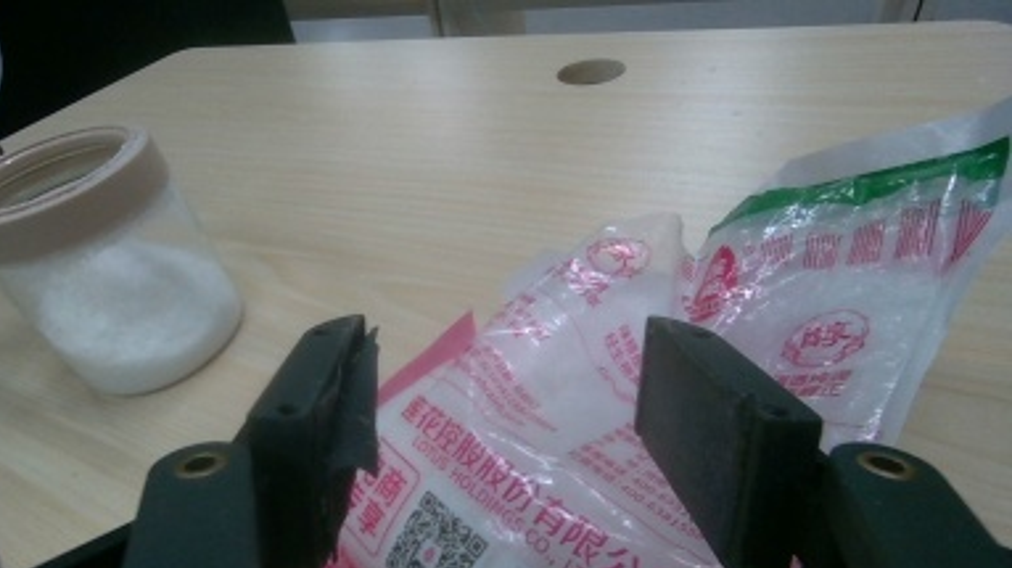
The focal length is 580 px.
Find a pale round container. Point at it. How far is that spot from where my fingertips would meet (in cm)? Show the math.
Where the fingertips would meet: at (495, 361), depth ≈ 11.2 cm
Pale round container: at (67, 217), depth ≈ 19.4 cm
Ahead = object depth - fingertip depth = 19.4 - 11.2 = 8.2 cm
Right of the fingertips ≈ -13.9 cm
Down from the fingertips ≈ -4.3 cm
Total distance = sqrt(ahead^2 + right^2 + down^2) = sqrt(8.2^2 + (-13.9)^2 + (-4.3)^2) = 16.7 cm
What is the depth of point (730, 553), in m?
0.074
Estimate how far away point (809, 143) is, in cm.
29.9
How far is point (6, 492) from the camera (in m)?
0.224
